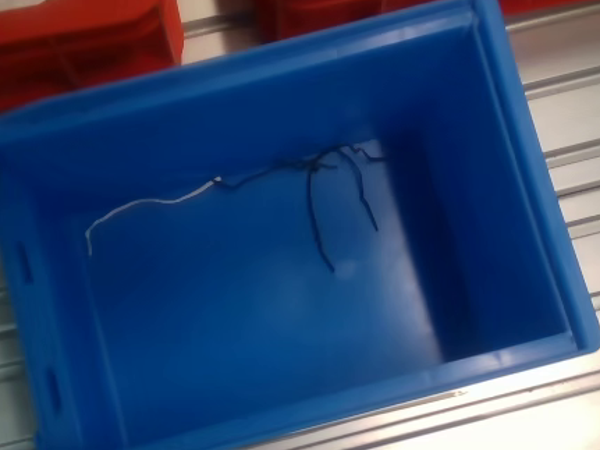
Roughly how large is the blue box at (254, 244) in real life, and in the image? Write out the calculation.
Real span ≈ 23.3 cm
Edge pixels: (14, 308), (544, 168)
Span in the image = √((544 - 14)² + (308 - 168)²) = 548 px
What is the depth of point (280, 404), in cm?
43.5
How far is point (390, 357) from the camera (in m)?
0.44
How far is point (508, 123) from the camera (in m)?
0.34
